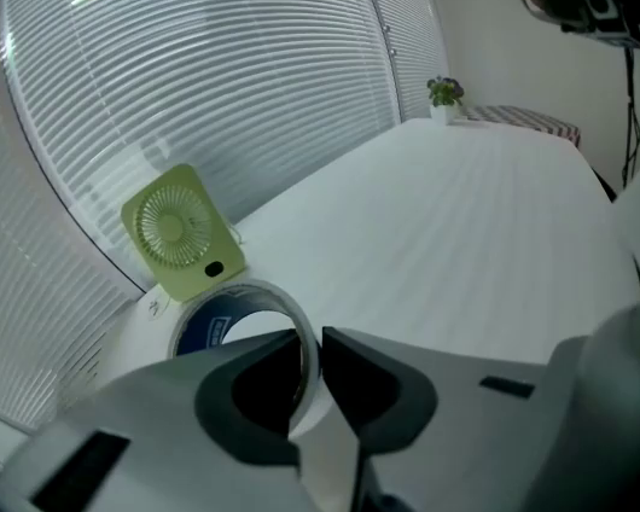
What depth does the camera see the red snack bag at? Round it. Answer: Not in the image
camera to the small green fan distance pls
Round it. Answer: Around 17 cm
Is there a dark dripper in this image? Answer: No
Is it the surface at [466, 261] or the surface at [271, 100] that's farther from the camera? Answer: The surface at [271, 100]
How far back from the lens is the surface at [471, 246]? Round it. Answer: Around 16 cm
